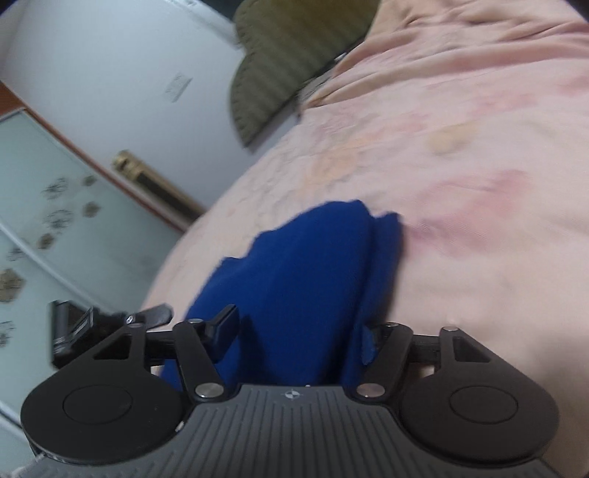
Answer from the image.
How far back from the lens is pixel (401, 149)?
About 19.1 cm.
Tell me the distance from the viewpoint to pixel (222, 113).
It's about 130.6 cm away.
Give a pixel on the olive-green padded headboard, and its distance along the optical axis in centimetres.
(286, 62), 112.0 cm
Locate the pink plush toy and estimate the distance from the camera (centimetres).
I can't see the pink plush toy here.
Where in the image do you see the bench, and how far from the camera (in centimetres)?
I can't spot any bench.
